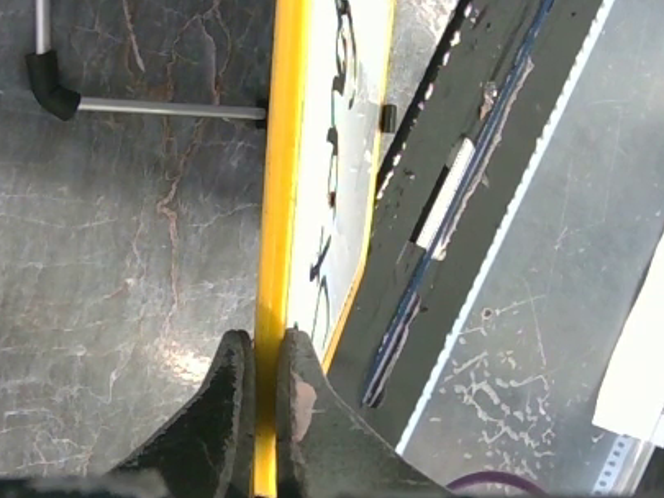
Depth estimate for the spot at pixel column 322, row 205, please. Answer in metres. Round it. 0.17 m.
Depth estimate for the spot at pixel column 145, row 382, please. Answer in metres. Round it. 0.31 m.
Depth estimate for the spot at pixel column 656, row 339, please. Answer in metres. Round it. 0.69 m.
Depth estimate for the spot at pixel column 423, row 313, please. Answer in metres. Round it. 0.44 m.
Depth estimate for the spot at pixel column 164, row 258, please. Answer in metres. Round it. 0.30 m.
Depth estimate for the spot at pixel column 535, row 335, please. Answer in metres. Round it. 0.54 m.
